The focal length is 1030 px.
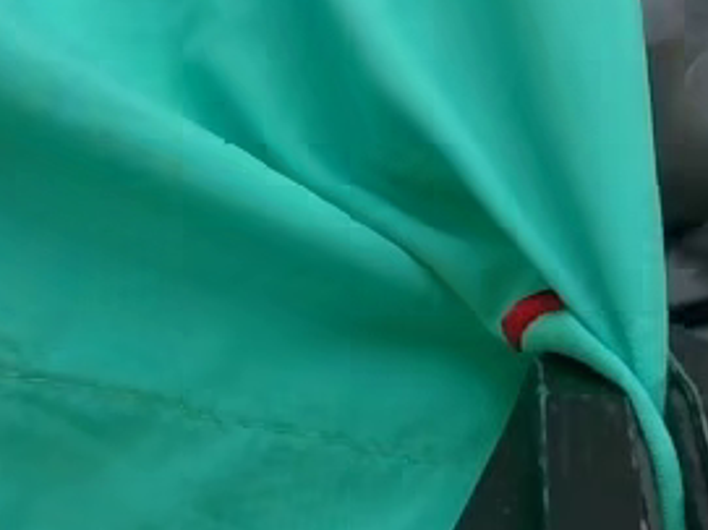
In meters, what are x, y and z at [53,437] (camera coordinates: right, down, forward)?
(-0.028, 0.016, 0.102)

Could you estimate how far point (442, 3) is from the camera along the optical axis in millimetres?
105

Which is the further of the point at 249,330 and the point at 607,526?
the point at 249,330

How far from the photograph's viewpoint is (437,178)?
0.097 meters

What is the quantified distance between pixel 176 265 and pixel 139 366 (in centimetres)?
1.1

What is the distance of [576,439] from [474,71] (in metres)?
0.041

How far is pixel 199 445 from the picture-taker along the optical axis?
0.335ft

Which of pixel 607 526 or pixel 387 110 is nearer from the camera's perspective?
pixel 607 526

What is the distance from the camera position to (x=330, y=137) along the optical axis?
0.106 m

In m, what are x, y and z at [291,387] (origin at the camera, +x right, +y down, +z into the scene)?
(-0.006, 0.012, 0.103)

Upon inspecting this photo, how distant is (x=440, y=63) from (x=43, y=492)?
56 mm

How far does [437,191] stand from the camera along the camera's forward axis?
0.097 m

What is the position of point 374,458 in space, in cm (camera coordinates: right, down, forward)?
(0.2, 1.9, 10.0)

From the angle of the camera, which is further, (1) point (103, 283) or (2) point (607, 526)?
(1) point (103, 283)

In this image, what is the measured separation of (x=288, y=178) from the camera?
10.4cm

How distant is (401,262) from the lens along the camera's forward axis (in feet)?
0.316

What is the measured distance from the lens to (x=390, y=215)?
0.323 feet

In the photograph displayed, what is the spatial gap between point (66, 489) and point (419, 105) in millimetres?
49

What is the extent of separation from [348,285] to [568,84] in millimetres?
28

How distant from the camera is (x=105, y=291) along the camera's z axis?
105 millimetres
